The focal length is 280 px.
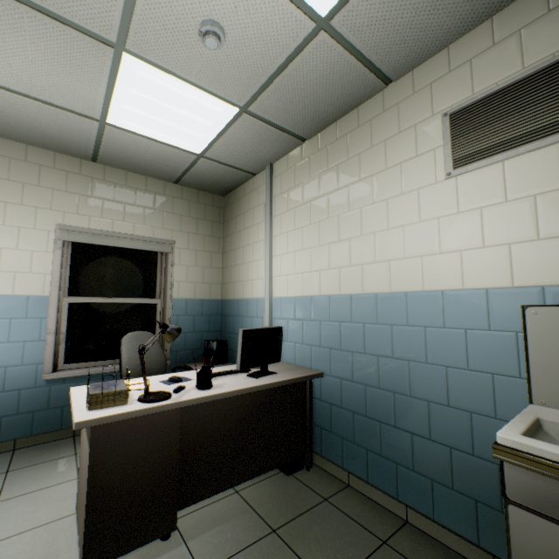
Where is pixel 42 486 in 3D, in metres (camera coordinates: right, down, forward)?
(-1.96, 1.71, 2.31)

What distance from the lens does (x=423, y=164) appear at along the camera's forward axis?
203 cm

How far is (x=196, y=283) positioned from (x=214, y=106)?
2450mm

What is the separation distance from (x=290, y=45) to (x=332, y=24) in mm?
303

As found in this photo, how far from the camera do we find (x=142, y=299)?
12.7ft

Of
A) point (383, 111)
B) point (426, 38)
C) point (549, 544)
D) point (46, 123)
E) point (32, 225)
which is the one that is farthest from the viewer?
point (32, 225)

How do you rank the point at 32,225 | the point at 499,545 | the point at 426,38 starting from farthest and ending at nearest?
the point at 32,225 → the point at 426,38 → the point at 499,545

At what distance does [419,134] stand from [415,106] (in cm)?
24

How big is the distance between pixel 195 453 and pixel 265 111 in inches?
114

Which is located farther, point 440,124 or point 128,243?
point 128,243

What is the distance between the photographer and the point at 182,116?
2.67 m

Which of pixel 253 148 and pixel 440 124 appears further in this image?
pixel 253 148

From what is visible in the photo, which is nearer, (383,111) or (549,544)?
(549,544)

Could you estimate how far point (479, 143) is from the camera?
5.73 feet

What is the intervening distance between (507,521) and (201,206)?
4.44 meters

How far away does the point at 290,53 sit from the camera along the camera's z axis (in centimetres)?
200

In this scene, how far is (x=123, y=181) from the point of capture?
3.74 metres

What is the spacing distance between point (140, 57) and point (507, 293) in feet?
9.59

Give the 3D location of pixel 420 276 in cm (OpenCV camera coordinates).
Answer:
(101, -2, 200)

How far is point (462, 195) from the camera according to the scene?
1.82 m

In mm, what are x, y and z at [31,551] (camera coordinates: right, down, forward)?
(-1506, 1655, 1700)

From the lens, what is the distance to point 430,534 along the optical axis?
1824mm

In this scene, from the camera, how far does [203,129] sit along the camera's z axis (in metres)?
2.87
